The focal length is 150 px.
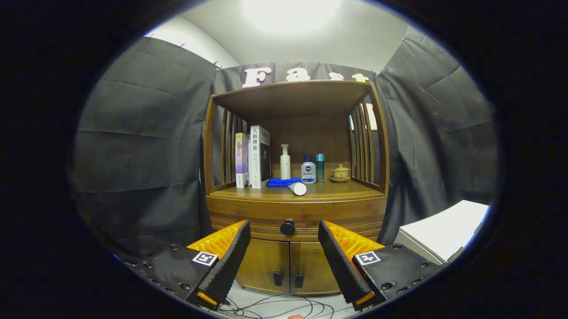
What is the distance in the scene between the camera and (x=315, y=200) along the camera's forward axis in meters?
0.365

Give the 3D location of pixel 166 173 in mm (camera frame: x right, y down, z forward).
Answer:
(-749, 54, 662)

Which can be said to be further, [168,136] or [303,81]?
[168,136]

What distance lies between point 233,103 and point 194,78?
98.1cm

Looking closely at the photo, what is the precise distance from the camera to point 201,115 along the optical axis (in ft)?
3.099

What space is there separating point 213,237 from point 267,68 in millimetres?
1996

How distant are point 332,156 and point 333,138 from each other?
105 mm

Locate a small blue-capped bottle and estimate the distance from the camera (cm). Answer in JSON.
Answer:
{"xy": [308, 169], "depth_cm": 59.3}

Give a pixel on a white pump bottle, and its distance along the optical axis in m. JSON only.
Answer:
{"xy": [285, 161], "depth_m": 0.616}

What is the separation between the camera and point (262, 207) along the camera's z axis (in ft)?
1.214

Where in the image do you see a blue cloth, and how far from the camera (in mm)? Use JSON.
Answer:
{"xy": [283, 182], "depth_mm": 555}

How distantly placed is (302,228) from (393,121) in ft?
4.250

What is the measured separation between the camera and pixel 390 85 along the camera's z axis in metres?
1.043

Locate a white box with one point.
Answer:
[443, 230]

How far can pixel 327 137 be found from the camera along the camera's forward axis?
2.286ft

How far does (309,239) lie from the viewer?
1.145ft

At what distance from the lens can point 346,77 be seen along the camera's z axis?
1.403m

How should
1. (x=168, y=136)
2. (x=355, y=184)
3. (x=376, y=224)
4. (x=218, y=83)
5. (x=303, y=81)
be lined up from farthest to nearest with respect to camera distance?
(x=218, y=83)
(x=168, y=136)
(x=355, y=184)
(x=303, y=81)
(x=376, y=224)

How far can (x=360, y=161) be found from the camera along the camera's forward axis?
1.838 ft

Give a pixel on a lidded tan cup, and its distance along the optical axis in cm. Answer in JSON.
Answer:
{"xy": [341, 173], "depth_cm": 57.9}

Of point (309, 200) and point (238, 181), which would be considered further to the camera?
point (238, 181)

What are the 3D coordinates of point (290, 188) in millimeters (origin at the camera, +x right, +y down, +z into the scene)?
(10, 85, 459)

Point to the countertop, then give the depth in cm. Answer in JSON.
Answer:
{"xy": [346, 190], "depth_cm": 43.5}
